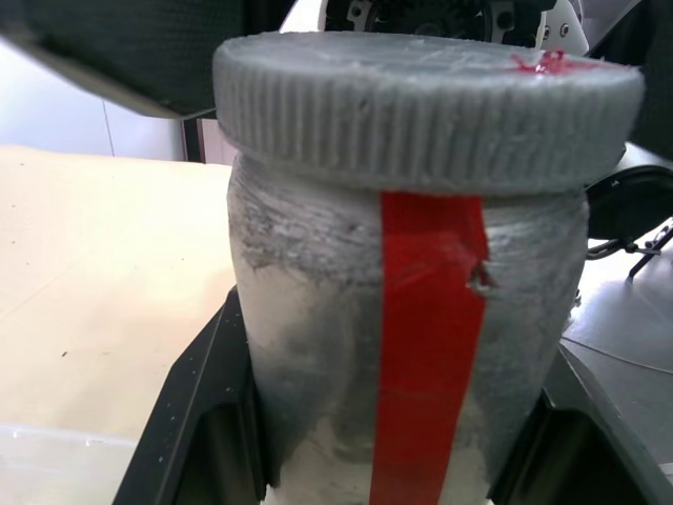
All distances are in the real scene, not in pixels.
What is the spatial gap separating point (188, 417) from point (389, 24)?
0.351ft

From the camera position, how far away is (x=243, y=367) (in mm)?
61

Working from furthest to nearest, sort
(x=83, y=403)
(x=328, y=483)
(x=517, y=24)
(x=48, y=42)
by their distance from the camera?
1. (x=83, y=403)
2. (x=517, y=24)
3. (x=328, y=483)
4. (x=48, y=42)

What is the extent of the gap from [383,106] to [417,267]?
2.1cm

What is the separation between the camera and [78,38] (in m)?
0.040

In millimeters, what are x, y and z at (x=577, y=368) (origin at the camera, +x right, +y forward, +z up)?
(38, 64, -18)

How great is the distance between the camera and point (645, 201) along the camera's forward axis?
244 mm

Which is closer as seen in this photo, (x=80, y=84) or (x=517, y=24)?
(x=80, y=84)

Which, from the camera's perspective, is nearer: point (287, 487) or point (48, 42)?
point (48, 42)

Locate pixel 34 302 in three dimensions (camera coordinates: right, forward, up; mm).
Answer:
(-258, 352, -41)

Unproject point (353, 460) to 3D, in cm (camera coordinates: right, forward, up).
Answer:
(0.3, 5.9, -2.9)

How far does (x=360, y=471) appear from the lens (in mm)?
59

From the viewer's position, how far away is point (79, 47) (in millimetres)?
41

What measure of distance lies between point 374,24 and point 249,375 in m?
0.098

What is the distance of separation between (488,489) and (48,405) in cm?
28.5

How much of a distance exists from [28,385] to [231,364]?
28.8 centimetres

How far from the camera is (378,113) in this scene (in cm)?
4.9

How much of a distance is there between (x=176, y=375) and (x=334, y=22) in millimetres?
97

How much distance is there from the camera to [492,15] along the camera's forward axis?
0.107m

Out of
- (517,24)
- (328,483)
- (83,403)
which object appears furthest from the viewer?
(83,403)

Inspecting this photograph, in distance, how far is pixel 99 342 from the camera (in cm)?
31.0

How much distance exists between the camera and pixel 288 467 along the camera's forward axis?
6.4cm
